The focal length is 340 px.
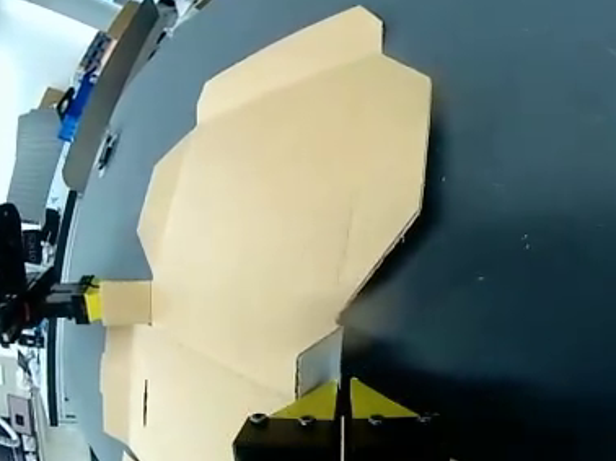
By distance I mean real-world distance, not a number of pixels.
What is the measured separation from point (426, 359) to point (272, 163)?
0.135 metres

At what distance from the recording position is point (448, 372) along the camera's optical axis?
0.341 ft

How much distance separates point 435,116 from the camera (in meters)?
0.134

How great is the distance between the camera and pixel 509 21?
0.119 m

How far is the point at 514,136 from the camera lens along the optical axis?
0.358 ft

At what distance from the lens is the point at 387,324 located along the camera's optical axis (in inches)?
4.93

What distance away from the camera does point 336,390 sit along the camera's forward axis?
0.323 feet

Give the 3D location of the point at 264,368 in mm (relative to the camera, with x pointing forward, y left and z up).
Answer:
(161, 23, -68)

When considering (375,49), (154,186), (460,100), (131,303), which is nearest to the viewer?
(460,100)

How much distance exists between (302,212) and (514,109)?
10.7cm

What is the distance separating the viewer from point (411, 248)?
0.127 metres

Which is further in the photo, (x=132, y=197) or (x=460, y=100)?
(x=132, y=197)

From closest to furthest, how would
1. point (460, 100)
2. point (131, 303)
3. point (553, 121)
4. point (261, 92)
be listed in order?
point (553, 121)
point (460, 100)
point (261, 92)
point (131, 303)

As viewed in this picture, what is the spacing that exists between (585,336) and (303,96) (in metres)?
0.186

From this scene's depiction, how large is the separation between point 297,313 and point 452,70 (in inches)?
5.22

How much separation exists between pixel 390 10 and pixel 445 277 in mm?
161

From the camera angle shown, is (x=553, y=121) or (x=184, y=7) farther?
(x=184, y=7)

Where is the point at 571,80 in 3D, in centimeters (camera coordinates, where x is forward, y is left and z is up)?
(9.6, -10.0, 6.3)

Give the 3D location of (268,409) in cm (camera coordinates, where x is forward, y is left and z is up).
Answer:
(15.3, 2.2, -8.8)

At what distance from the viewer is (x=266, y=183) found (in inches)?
7.69

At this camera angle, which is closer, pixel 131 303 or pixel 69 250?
pixel 131 303

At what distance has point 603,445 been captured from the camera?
6.0 cm

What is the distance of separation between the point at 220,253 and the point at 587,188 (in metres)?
0.193
